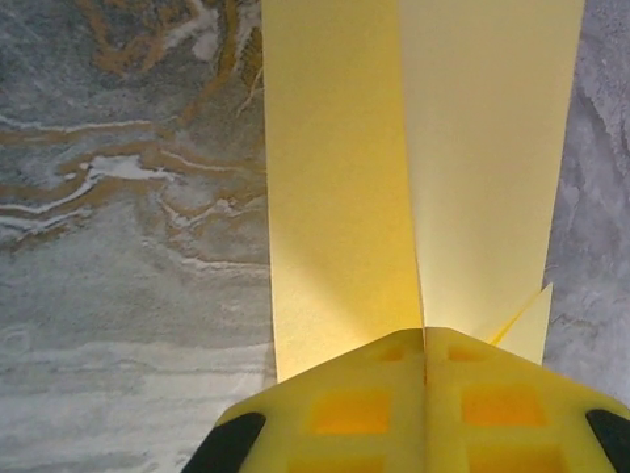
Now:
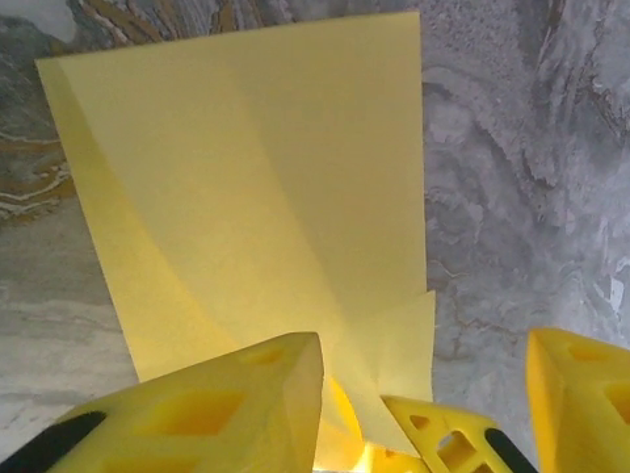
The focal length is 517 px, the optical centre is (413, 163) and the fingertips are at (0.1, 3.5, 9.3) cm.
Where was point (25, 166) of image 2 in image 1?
[42, 164]
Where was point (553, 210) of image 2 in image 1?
out of view
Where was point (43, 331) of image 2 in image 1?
[80, 383]
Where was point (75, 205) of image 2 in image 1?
[114, 215]
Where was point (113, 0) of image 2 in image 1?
out of view
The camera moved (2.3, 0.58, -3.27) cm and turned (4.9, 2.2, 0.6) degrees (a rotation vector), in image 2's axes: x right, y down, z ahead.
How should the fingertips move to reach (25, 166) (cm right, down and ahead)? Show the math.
In image 1: (42, 164)
Lens distortion: small
With the camera's turn undone = (42, 164) rotated by (-4.9, -2.2, -0.6) degrees = (10, 213)
Disparity in y = 213 − 166 = 47 px
Pixels from centre = 213 − 163 = 50 px
Depth = (focal length × move down − pixels from centre × move ahead) ÷ disparity = (517 × 0.58 − 50 × (-3.27)) ÷ 47 = (299.86 − (-163.5)) ÷ 47 = 463.36 ÷ 47 = 9.9 cm
Right of the camera = (x − centre x) × depth ÷ focal length = (25 − 413) × 9.9 ÷ 517 = -7.4 cm
Down from the camera = (y − centre y) × depth ÷ focal length = (166 − 163) × 9.9 ÷ 517 = 0.1 cm
Offset = (right, down, depth) − fingertips = (-7.4, 0.1, 9.9) − (0.1, 3.5, 9.3) = (-7.5, -3.4, 0.6) cm
Would the fingertips close on that exact spot? no
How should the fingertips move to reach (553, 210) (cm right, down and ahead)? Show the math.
In image 1: out of view, so can't triangulate
Depth by eye ≈ 26.5 cm
Right of the camera = (x − centre x) × depth ÷ focal length = (553 − 413) × 26.5 ÷ 517 = 7.2 cm
Down from the camera = (y − centre y) × depth ÷ focal length = (210 − 163) × 26.5 ÷ 517 = 2.4 cm
Offset = (right, down, depth) − fingertips = (7.2, 2.4, 26.5) − (0.1, 3.5, 9.3) = (7.1, -1.1, 17.2) cm
Would the fingertips close on that exact spot? no
